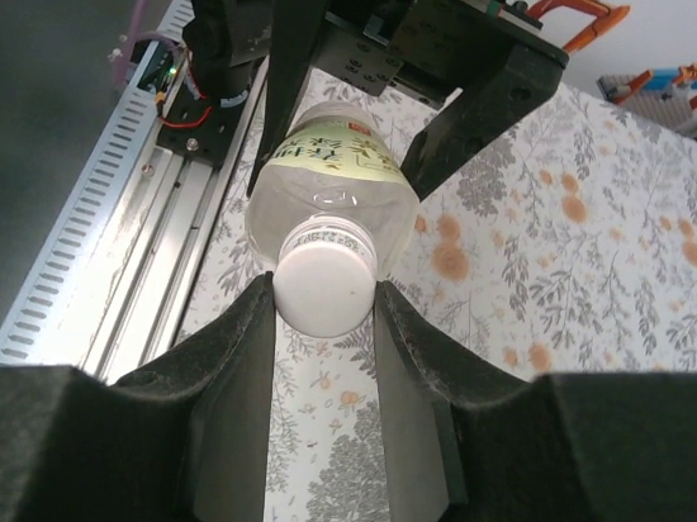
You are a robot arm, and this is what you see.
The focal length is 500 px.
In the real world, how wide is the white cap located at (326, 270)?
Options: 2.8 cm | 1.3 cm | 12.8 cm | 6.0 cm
2.8 cm
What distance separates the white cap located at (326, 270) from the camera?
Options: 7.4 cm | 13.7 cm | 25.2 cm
13.7 cm
